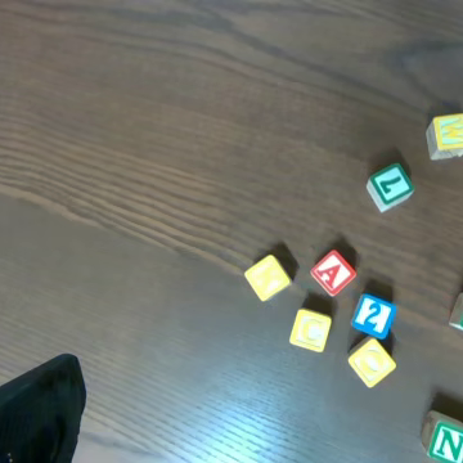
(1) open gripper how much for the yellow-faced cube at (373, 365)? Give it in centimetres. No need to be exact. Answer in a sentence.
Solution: To fit around the yellow-faced cube at (373, 365), the fingers should spread 3 centimetres.
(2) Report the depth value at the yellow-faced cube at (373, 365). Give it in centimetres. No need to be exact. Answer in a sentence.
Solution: Measured from the camera, the yellow-faced cube at (373, 365) is 35 centimetres away.
